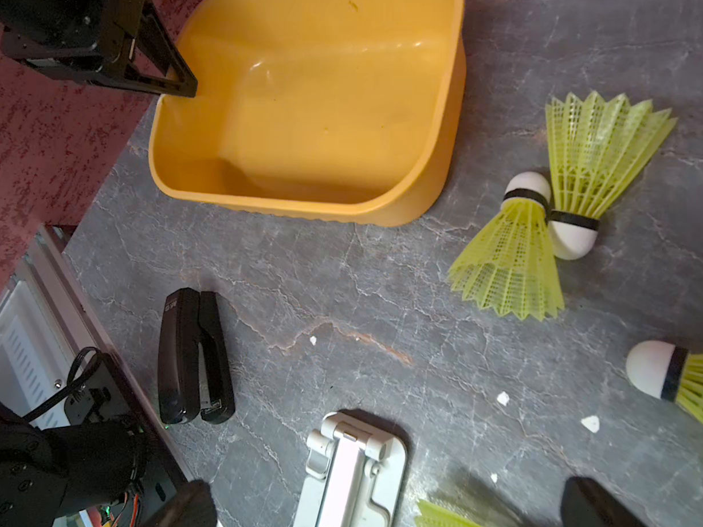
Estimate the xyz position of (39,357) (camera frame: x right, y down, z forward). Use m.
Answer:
(-0.346, 0.100, 0.463)

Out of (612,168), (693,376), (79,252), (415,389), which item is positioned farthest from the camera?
(79,252)

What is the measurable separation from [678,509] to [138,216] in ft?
1.622

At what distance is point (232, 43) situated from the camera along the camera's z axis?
1.204 feet

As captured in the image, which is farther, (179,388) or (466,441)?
(179,388)

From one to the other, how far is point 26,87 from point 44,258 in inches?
7.03

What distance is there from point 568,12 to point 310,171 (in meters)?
0.214

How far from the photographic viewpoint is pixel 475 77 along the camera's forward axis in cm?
28.1

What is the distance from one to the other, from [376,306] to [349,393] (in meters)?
0.062

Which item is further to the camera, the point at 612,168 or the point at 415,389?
the point at 415,389

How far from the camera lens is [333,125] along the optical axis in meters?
0.329

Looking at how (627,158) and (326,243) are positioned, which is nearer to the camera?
(627,158)

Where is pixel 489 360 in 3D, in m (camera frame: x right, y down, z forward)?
(0.088, 0.057, 0.235)

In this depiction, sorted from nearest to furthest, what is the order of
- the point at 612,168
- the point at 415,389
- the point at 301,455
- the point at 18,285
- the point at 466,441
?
the point at 612,168 < the point at 466,441 < the point at 415,389 < the point at 301,455 < the point at 18,285

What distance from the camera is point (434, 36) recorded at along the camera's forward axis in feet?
0.950

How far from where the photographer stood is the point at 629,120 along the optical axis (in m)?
0.196

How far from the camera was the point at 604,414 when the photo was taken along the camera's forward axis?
0.199 m

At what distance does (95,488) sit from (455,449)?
282 millimetres

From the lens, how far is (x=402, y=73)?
306 millimetres

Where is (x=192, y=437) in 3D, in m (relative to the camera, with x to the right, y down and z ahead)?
(-0.134, 0.140, 0.337)

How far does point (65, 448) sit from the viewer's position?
30.4 centimetres

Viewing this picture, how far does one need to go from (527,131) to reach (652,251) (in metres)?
0.105

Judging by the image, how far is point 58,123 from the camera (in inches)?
18.88
